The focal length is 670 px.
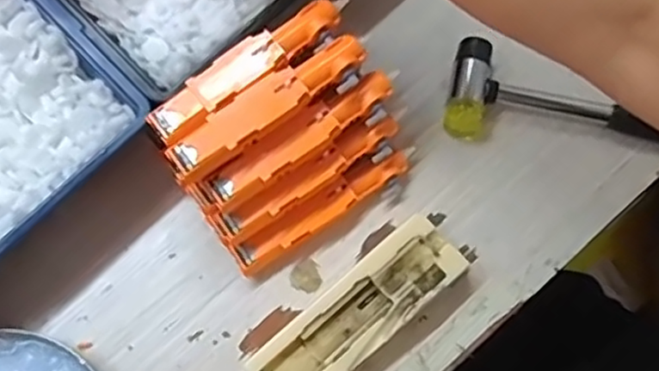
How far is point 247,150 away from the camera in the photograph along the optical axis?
0.375 meters

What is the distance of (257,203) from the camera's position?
0.386 meters

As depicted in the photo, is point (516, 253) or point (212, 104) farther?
point (516, 253)

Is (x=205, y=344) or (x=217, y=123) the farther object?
(x=205, y=344)

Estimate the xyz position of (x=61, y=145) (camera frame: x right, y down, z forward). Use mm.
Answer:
(-156, -23, 390)

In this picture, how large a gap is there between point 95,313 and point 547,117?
1.017 feet

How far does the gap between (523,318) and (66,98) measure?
0.347m

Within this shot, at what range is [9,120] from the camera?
1.287ft

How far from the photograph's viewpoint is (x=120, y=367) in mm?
396

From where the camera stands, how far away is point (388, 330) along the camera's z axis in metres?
0.378

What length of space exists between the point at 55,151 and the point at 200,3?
0.404 ft

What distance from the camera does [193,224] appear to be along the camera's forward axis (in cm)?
41.8

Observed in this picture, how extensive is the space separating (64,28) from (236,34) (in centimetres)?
9.8

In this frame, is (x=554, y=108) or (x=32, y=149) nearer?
(x=32, y=149)

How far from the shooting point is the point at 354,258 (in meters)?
0.414

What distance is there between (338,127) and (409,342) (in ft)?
0.443

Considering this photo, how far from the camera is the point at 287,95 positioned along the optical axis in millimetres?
362

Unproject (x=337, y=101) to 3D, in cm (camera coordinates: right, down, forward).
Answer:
(0.5, -4.8, 38.3)

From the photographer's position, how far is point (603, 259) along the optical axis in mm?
1030

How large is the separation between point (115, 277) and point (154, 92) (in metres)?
0.119

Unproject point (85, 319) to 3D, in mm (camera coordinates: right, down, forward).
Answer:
(-150, 83, 406)
